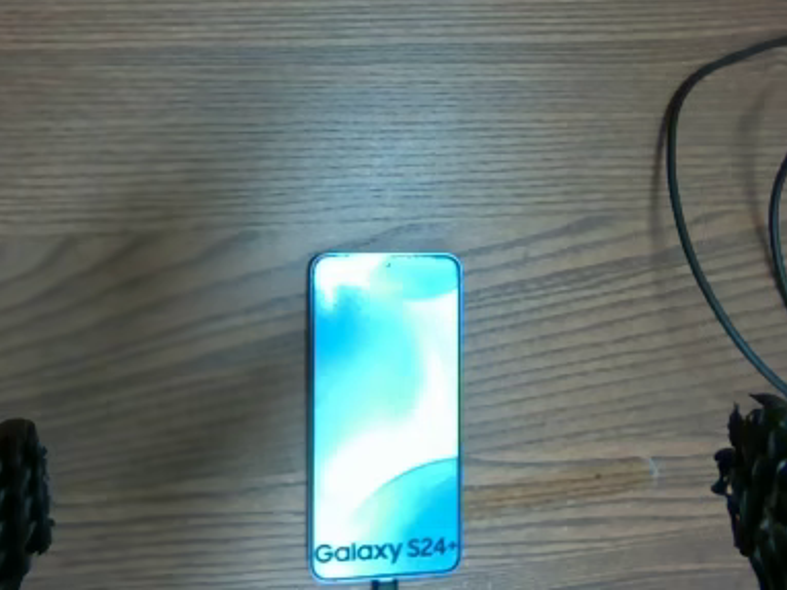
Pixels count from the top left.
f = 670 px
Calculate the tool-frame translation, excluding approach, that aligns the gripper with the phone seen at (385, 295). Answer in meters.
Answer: 0.007 m right, 0.105 m down.
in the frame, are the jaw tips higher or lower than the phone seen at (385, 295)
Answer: Lower.
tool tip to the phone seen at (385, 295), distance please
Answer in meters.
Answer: 0.234 m.
